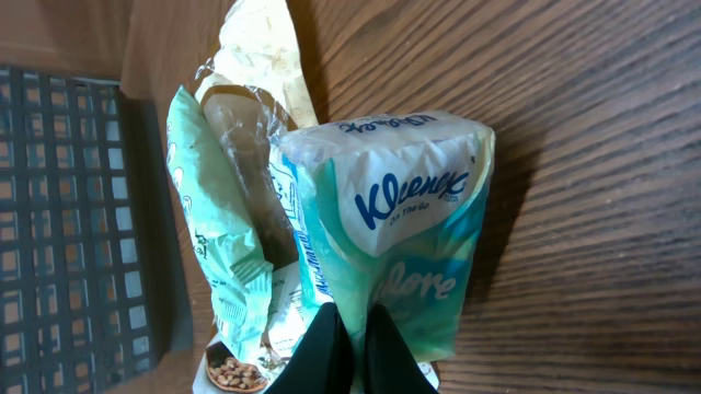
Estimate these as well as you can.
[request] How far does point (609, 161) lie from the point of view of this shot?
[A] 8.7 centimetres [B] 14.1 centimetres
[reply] A
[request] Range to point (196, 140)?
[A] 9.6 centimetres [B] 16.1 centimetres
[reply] B
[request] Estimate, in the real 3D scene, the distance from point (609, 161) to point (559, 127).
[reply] 1.5 centimetres.
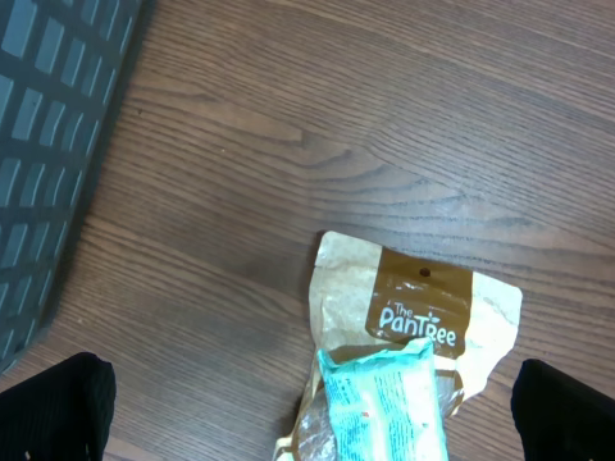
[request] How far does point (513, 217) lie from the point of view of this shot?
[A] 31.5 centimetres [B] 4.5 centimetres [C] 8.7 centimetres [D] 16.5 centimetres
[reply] A
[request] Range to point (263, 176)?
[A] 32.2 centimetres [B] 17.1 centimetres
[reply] A
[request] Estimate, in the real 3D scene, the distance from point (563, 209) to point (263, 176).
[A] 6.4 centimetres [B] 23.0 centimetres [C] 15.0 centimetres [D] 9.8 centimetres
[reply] B
